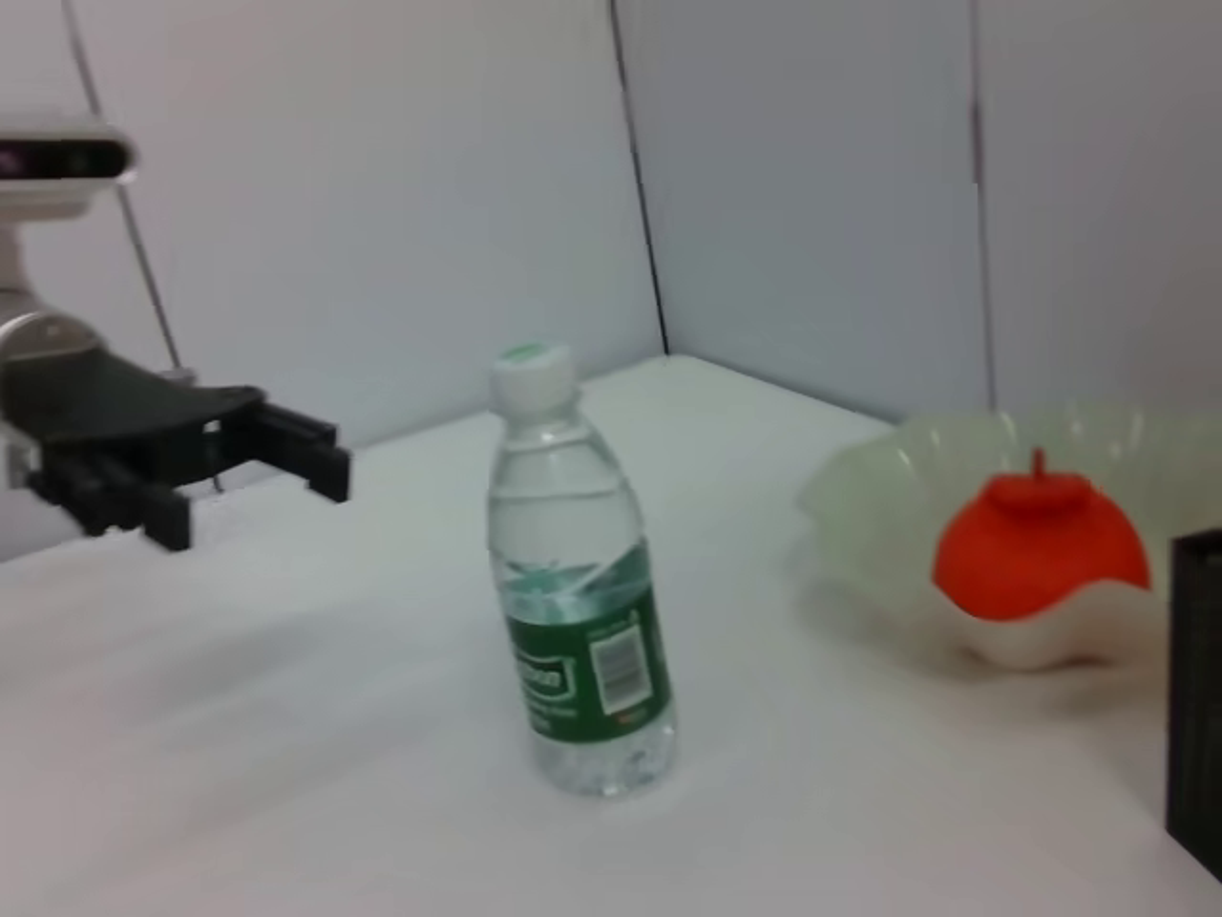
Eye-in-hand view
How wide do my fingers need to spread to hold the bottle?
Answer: Maybe 5.9 cm.
